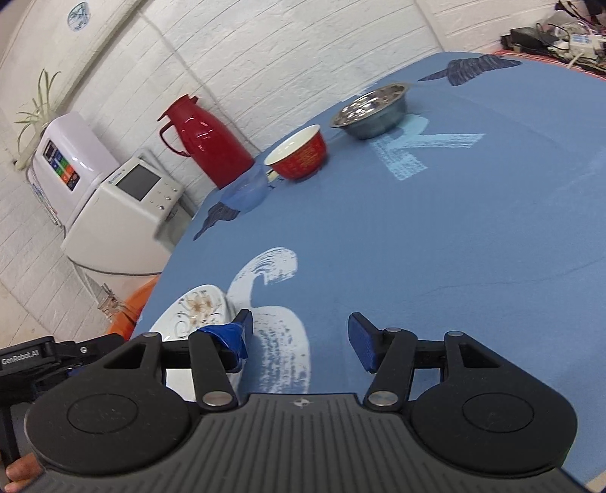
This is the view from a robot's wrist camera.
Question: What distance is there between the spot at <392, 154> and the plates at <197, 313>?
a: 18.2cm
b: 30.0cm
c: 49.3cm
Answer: b

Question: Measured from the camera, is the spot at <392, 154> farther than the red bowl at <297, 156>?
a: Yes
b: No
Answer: b

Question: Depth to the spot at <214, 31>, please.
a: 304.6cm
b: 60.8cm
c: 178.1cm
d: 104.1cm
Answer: b

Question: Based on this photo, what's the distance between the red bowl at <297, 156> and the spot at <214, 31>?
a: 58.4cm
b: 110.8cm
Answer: a

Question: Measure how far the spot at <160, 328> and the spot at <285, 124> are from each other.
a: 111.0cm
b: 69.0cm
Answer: b

